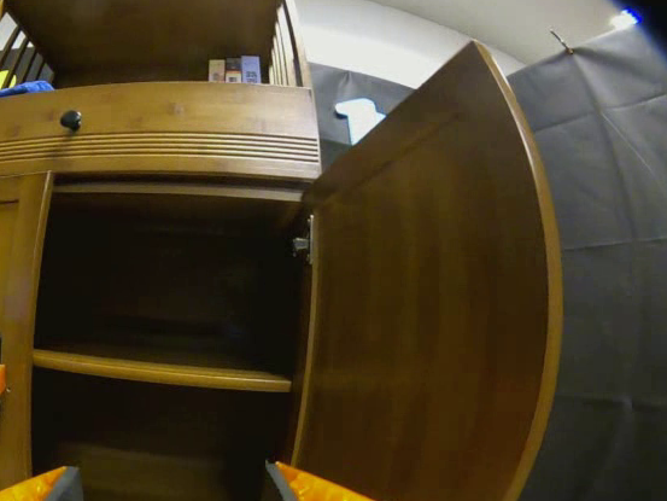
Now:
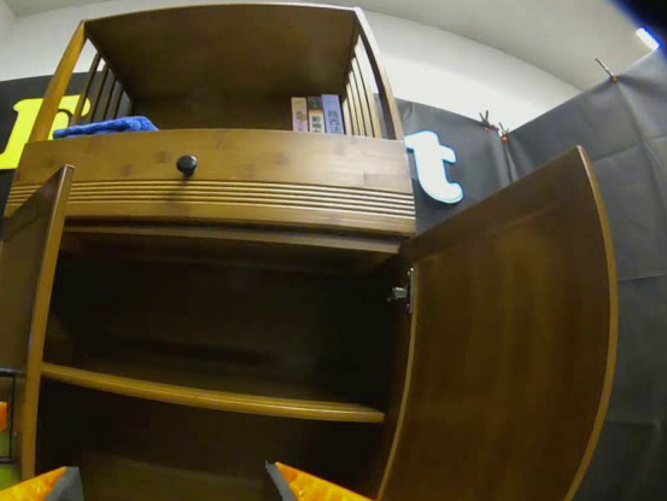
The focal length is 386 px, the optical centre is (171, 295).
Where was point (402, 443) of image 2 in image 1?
[309, 414]
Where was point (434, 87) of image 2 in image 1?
[375, 58]
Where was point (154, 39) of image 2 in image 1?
[71, 9]
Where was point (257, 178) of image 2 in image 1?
[145, 128]
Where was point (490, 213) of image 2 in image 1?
[382, 136]
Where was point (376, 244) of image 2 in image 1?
[276, 192]
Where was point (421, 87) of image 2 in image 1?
[360, 58]
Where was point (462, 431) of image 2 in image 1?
[368, 398]
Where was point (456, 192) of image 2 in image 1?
hidden
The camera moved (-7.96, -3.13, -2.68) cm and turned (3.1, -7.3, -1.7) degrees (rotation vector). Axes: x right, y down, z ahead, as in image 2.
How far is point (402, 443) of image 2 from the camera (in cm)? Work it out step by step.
In image 1: (309, 414)
Lens distortion: too large to triangulate
Estimated depth: about 33.0 cm
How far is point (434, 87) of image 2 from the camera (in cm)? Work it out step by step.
In image 1: (375, 58)
Lens distortion: too large to triangulate
Estimated depth: about 103.8 cm
